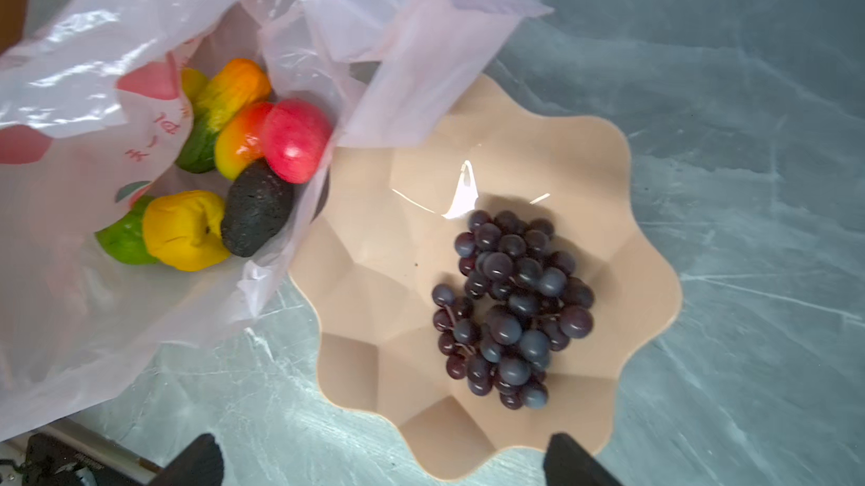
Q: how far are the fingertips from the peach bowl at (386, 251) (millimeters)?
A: approximately 216 millimeters
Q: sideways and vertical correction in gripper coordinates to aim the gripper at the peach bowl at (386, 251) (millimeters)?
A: 2 millimeters right; 50 millimeters down
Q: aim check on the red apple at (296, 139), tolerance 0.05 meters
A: nope
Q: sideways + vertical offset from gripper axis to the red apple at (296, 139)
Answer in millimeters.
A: 68 millimeters left; 36 millimeters up
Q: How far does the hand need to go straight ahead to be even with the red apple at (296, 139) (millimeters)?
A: approximately 223 millimeters
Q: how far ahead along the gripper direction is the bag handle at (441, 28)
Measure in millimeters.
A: approximately 106 millimeters
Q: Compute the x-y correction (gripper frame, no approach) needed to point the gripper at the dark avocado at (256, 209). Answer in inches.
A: 4.4 inches left; 0.8 inches down
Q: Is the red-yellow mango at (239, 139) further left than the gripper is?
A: yep
